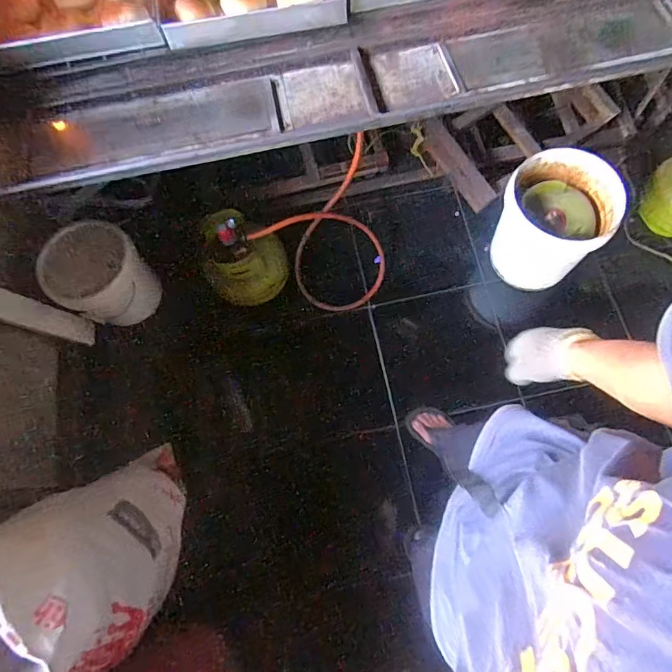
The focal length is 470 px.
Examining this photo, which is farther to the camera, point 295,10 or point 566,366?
point 295,10

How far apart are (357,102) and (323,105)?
2.98 inches

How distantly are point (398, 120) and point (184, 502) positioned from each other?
3.853 ft

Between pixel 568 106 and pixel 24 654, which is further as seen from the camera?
pixel 568 106

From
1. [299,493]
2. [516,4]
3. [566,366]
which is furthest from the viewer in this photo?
[299,493]

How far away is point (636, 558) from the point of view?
216 millimetres

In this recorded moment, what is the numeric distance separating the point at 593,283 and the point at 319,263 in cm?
99.4

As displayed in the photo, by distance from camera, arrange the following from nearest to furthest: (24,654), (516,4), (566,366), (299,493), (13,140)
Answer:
(566,366)
(24,654)
(516,4)
(13,140)
(299,493)

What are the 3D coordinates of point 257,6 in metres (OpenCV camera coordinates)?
(-0.173, -0.744, 1.046)

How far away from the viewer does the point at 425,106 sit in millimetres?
997

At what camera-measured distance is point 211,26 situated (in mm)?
1039

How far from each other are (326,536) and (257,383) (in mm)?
528

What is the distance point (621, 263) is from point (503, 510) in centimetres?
148.2

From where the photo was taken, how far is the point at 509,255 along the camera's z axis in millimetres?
1457

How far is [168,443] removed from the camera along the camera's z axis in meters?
1.505

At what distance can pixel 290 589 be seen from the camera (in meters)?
1.425

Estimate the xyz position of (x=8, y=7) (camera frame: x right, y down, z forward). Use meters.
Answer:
(-0.691, -0.701, 1.026)

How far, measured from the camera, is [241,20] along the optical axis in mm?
1043

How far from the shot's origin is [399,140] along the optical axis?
1.526 meters

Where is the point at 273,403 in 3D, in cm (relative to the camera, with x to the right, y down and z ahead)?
(-20.2, 22.1, 160.9)

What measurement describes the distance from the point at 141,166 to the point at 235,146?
0.646ft

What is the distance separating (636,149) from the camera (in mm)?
1498

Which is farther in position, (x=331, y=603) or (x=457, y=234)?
(x=457, y=234)
